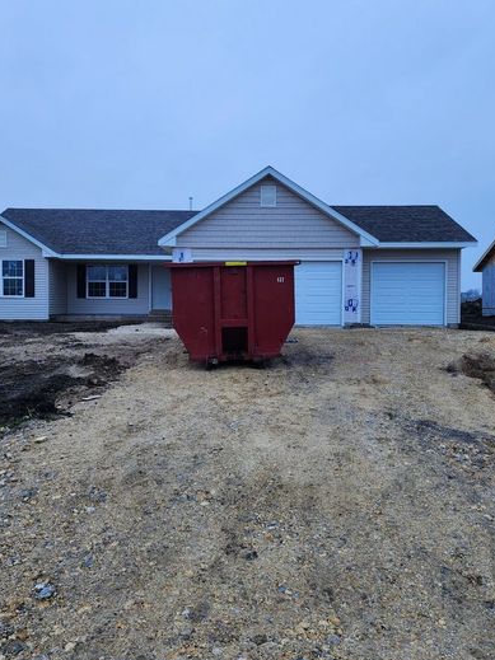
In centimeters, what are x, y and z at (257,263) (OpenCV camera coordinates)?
(17, -111, 871)

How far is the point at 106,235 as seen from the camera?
21.1 meters

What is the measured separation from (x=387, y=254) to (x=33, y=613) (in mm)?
14600

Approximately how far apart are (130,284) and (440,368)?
47.5 feet

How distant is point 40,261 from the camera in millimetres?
18961

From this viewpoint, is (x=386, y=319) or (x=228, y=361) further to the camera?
(x=386, y=319)

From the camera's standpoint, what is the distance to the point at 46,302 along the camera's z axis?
62.8 feet

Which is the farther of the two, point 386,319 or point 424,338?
point 386,319

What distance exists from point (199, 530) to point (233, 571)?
0.51m

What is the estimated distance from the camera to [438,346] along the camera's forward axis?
11.1 meters

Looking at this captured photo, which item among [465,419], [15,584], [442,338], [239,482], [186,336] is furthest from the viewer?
[442,338]

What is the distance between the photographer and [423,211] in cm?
1837

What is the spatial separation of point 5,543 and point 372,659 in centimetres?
254

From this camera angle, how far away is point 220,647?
286 centimetres

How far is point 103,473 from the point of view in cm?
478

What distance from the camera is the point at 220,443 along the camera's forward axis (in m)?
5.52

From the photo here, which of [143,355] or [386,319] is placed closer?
[143,355]

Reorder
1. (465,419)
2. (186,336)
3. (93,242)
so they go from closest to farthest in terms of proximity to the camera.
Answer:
(465,419), (186,336), (93,242)

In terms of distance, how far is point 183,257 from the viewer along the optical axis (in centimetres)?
1503

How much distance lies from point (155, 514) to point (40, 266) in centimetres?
1678

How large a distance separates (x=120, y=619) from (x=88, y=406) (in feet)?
13.3

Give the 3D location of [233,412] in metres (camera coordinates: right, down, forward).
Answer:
(-0.17, 1.01, 6.57)

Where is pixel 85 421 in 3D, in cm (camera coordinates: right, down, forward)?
(-189, 106, 619)
